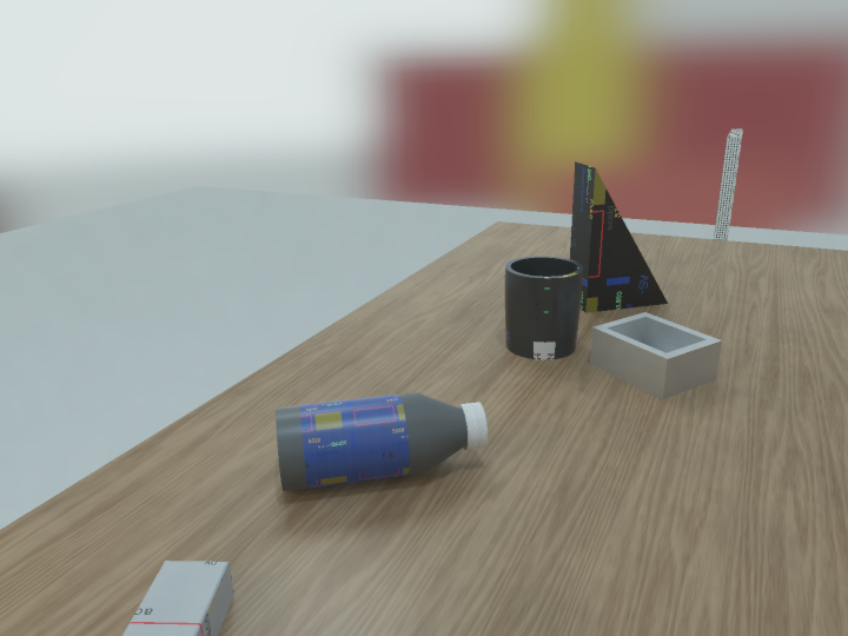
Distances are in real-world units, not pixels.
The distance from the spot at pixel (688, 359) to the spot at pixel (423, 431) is 24.2 centimeters.
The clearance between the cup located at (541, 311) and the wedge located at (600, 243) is 6.8 centimeters.
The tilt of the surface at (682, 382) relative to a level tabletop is 90 deg.
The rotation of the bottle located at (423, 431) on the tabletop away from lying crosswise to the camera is 11 deg.
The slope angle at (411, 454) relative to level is 89 deg.
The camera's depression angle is 21 deg.
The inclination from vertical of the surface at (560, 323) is 2 deg.
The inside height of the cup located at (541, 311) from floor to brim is 7.3 centimeters.
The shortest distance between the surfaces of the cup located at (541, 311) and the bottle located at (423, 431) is 15.7 centimeters.
